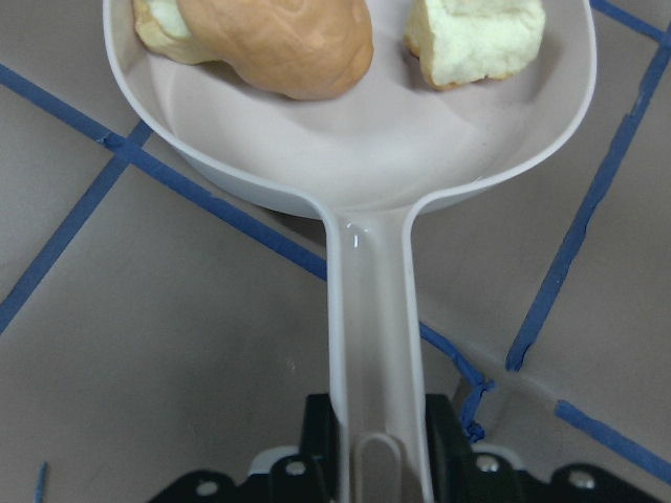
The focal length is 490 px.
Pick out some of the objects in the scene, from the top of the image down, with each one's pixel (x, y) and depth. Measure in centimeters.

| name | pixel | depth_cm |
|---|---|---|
| pale bread piece | [159, 24] | 21.3 |
| pale bread piece | [456, 43] | 22.3 |
| blue tape | [26, 89] | 27.3 |
| blue tape | [238, 219] | 26.4 |
| blue tape | [575, 238] | 27.5 |
| blue tape | [30, 279] | 25.1 |
| blue tape | [479, 385] | 25.2 |
| blue tape | [634, 453] | 25.0 |

